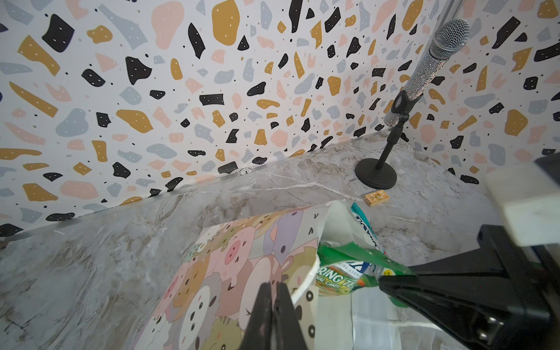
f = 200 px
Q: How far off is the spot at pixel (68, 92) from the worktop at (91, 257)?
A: Roughly 293 mm in a straight line.
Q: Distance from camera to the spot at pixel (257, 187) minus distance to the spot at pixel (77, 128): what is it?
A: About 170 mm.
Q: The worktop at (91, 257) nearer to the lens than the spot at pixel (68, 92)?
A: no
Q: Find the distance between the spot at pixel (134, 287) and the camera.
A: Looks like 364 mm.
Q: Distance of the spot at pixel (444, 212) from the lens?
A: Close to 499 mm.
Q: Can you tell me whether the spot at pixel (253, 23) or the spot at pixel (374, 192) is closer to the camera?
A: The spot at pixel (253, 23), I think.
